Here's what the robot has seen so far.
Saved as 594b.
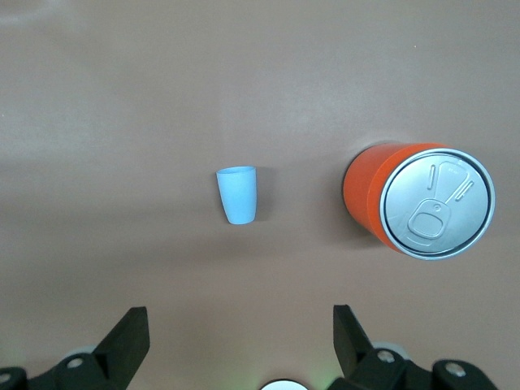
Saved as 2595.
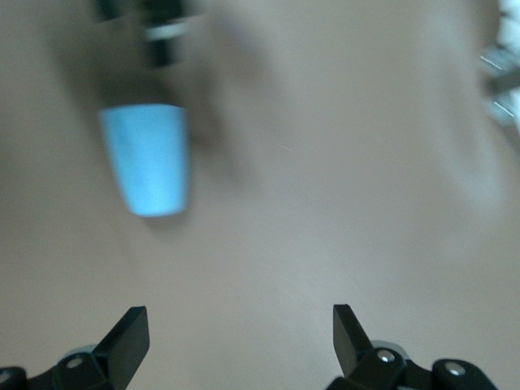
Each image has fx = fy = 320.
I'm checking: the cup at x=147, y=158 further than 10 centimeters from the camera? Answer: Yes.
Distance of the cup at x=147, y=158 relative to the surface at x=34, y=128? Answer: 15.2 centimeters.
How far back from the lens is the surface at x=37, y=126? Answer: 35.0 centimeters.
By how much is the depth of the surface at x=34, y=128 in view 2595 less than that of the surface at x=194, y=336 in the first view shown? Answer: 37.7 centimeters.
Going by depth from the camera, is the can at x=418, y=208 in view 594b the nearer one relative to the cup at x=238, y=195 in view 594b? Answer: Yes.
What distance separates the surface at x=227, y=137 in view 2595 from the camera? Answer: 36.5 centimeters.
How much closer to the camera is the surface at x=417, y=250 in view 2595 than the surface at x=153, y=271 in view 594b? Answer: 31.8 centimeters.
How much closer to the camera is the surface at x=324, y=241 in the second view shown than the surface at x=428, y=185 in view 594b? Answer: 6.5 centimeters.
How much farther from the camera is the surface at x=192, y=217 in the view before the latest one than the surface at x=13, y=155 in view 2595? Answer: 33.0 centimeters.
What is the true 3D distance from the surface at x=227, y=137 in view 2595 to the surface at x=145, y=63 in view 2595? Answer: 12.2 centimeters.
